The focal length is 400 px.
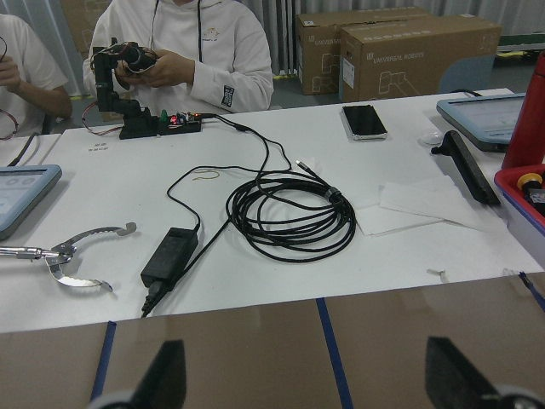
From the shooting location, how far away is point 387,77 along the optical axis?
2.45m

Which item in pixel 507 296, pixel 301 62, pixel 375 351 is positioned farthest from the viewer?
pixel 301 62

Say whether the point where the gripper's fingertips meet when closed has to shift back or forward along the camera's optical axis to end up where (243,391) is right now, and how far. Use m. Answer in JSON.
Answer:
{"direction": "forward", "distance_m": 0.219}

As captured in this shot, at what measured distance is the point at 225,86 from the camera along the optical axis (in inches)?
46.12

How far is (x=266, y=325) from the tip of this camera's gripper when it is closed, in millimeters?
284

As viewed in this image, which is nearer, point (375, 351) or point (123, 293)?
point (375, 351)

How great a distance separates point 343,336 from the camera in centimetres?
41.8

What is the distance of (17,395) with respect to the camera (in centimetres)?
38.7

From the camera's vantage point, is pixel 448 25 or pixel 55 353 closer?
pixel 55 353

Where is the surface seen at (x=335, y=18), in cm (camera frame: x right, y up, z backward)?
(42.9, 131.5, -279.6)

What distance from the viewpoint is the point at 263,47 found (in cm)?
127.9

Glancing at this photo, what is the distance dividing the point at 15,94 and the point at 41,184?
0.63 meters

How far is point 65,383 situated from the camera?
1.295 ft

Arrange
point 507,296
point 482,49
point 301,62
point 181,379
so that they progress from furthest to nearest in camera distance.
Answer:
point 301,62 > point 482,49 > point 507,296 > point 181,379

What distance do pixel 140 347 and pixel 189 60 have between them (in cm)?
90.2

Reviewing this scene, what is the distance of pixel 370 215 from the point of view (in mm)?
685

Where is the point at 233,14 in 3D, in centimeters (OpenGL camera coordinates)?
(-12.5, 58.9, -122.4)

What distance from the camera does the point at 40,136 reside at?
3.281ft

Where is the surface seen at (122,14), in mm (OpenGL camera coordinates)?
(-463, 580, -1203)

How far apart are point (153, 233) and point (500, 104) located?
2.712ft

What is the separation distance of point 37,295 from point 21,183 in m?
0.29

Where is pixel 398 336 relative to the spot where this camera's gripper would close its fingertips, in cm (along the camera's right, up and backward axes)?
(11.8, -8.0, -25.5)

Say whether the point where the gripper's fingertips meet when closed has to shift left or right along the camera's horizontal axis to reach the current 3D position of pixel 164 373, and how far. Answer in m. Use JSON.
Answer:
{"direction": "left", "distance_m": 0.045}

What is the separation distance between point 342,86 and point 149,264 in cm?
242.9

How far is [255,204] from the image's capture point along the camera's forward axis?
724 millimetres

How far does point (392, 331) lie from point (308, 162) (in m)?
0.47

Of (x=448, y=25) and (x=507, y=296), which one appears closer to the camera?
(x=507, y=296)
